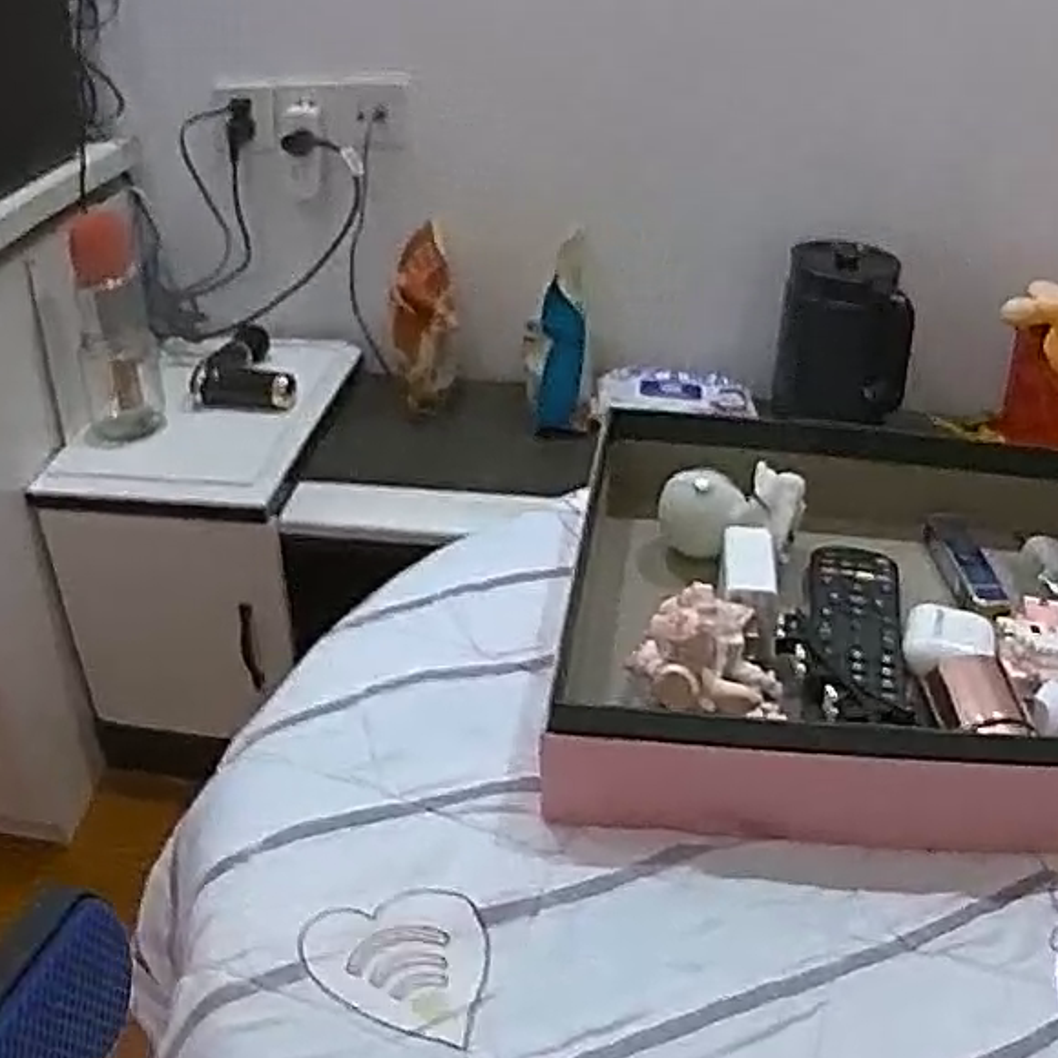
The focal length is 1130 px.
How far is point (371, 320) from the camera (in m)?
1.43
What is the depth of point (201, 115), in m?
1.28
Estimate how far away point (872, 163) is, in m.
1.26
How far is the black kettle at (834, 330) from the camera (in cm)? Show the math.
Actual size ≈ 15.4 cm
Endpoints: (779, 324), (911, 340)
Size in the image = √((911 − 779)² + (340 − 324)²) = 133 px
Distance = focal length × actual size ÷ size in the image = 1130 × 15.4 ÷ 133 = 130.8 cm
